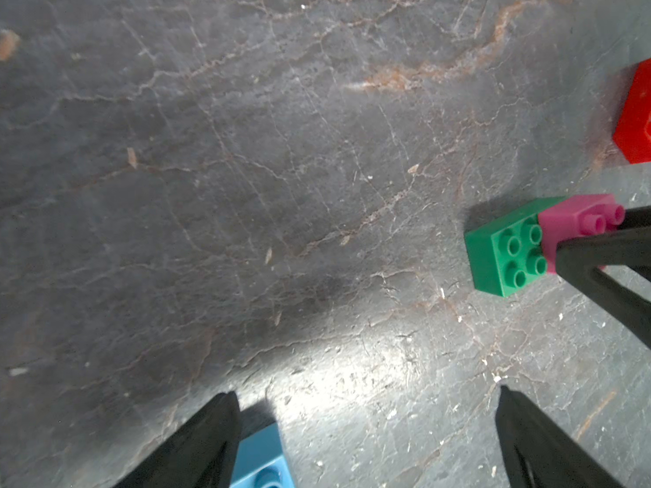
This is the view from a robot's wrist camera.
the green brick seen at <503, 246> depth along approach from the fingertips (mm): 67
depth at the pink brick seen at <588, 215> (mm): 146
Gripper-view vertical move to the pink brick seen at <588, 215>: up
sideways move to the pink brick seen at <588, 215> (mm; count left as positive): -112
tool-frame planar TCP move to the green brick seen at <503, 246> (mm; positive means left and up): (-69, 24)
